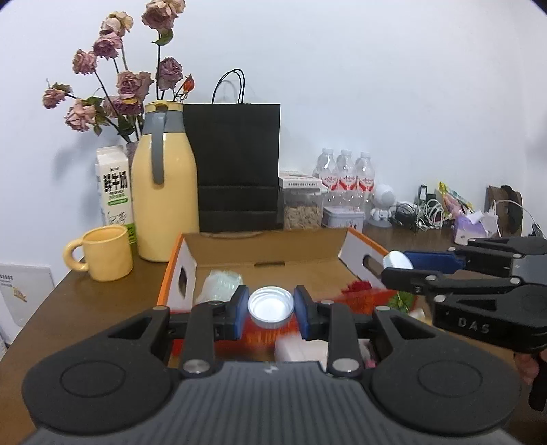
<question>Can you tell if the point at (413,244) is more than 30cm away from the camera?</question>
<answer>yes</answer>
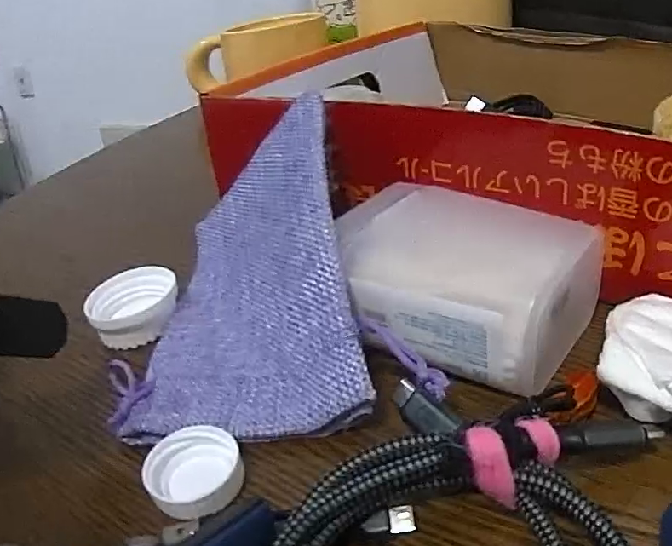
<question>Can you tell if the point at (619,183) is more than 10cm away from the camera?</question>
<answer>yes</answer>
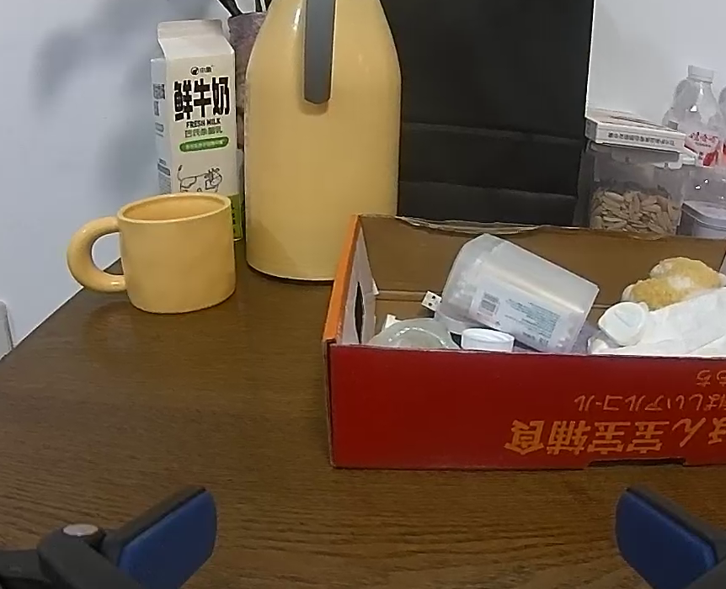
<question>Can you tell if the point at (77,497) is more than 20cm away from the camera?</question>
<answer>yes</answer>
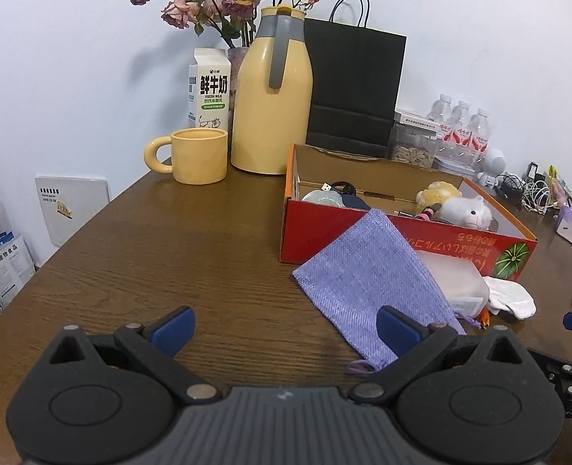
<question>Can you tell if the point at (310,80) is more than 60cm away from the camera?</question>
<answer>no</answer>
